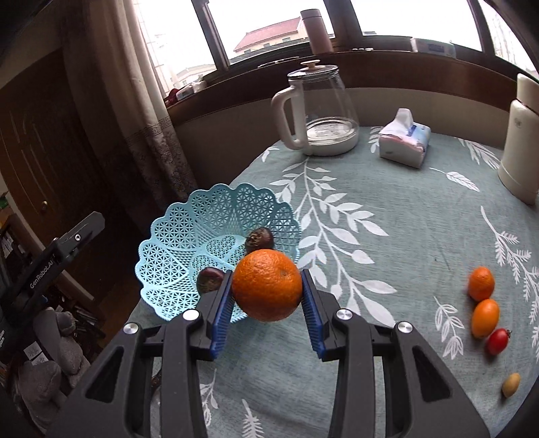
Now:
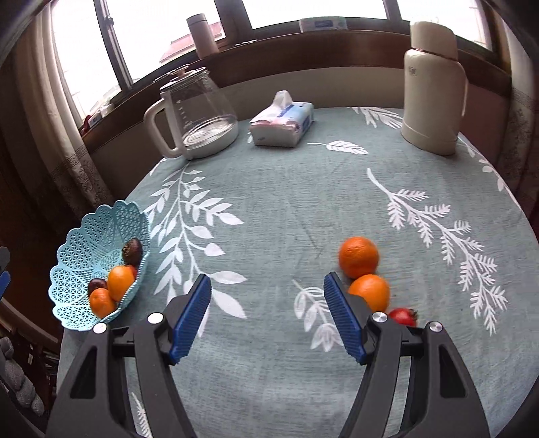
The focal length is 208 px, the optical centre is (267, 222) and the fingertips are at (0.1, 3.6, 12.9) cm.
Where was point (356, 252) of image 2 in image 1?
[486, 280]
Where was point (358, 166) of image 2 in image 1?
[474, 202]
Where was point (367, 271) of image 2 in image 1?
[487, 297]
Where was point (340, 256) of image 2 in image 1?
[470, 281]
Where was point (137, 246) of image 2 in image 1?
[270, 237]
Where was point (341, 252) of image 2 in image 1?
[473, 278]
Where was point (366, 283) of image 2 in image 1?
[488, 305]
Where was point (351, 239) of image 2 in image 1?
[480, 268]
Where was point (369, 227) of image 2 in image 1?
[483, 260]
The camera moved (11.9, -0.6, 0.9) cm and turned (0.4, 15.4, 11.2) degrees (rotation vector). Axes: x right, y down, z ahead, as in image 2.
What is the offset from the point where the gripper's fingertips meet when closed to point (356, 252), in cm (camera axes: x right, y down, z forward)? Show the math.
Same point in image 1: (486, 280)
Lens distortion: too large to triangulate
Estimated depth ≈ 16.1 cm
Right of the camera ≈ 7.4 cm
Down from the camera ≈ 2.5 cm
From the fingertips = (right, down, depth) - fingertips = (7.4, 2.5, 16.1) - (0.1, 3.6, 12.9) = (7.3, -1.1, 3.2) cm
Between the fingers? no
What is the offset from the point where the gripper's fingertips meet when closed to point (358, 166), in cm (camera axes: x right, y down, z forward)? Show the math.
Same point in image 1: (474, 202)
Lens distortion: too large to triangulate
Estimated depth ≈ 27.4 cm
Right of the camera ≈ 13.3 cm
Down from the camera ≈ -8.1 cm
From the fingertips = (right, down, depth) - fingertips = (13.3, -8.1, 27.4) - (0.1, 3.6, 12.9) = (13.2, -11.7, 14.5) cm
Between the fingers? no
